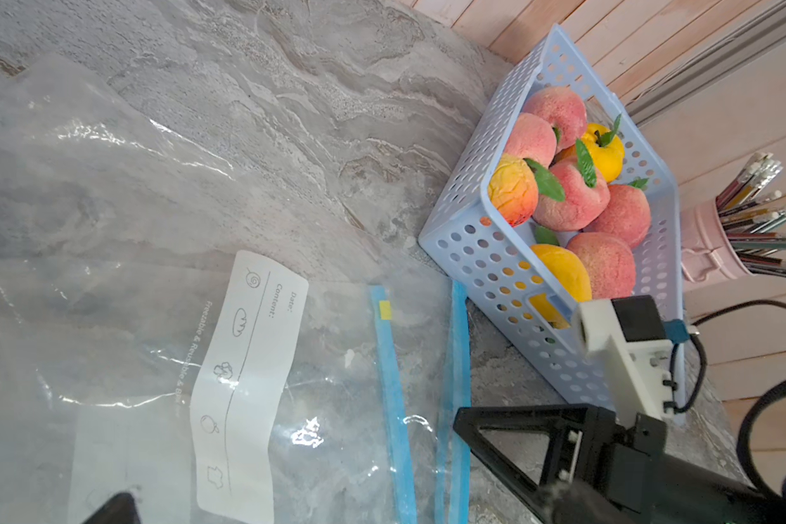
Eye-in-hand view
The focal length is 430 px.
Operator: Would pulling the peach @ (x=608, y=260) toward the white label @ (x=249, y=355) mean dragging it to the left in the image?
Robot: yes
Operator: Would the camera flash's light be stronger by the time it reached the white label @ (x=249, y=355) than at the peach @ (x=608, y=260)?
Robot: yes
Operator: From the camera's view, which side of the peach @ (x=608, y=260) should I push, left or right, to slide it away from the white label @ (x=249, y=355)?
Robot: left
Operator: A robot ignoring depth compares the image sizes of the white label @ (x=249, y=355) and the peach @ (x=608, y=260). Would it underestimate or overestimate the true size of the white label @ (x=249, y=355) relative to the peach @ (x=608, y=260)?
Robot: overestimate
